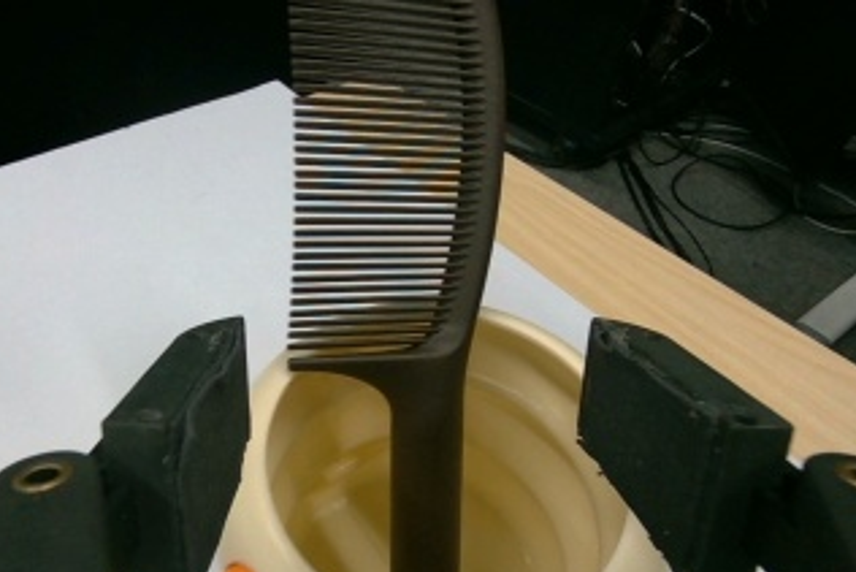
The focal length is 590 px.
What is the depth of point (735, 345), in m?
0.304
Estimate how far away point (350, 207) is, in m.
0.097
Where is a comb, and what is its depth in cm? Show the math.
Position in the image: (410, 204)
Endpoints: (291, 315), (475, 315)
Size in pixels = 475 − 291 = 184 px
Real size ≈ 3.1 cm
Depth = focal length × real size / size in pixels = 590 × 3.1 / 184 = 9.9 cm
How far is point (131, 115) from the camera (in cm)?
50.9
